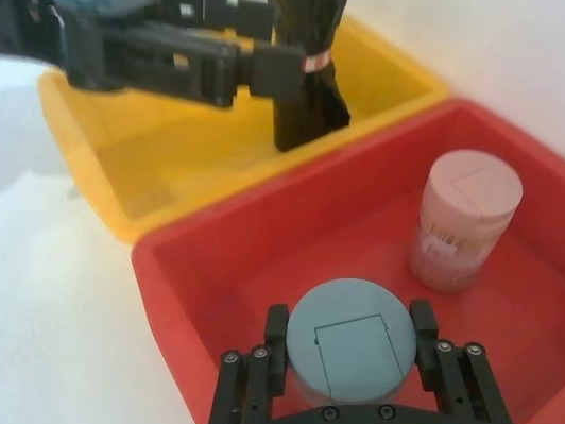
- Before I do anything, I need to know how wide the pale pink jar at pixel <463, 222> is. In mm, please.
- about 46 mm
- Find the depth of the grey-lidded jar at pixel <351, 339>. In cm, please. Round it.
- about 16 cm
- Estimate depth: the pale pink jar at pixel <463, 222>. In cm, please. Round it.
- about 21 cm
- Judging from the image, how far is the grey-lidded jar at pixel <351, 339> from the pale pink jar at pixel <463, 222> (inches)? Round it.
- about 4 in
